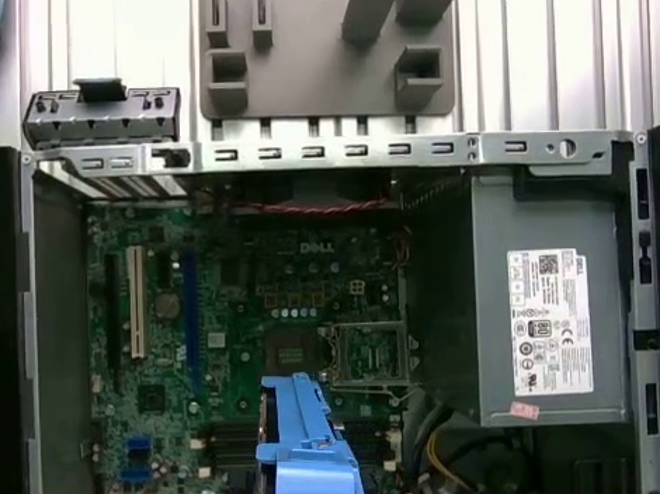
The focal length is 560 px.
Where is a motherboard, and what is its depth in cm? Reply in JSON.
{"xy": [208, 302], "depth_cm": 43.5}
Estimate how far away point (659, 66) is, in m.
0.459
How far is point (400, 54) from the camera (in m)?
0.426
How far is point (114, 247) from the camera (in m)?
0.435
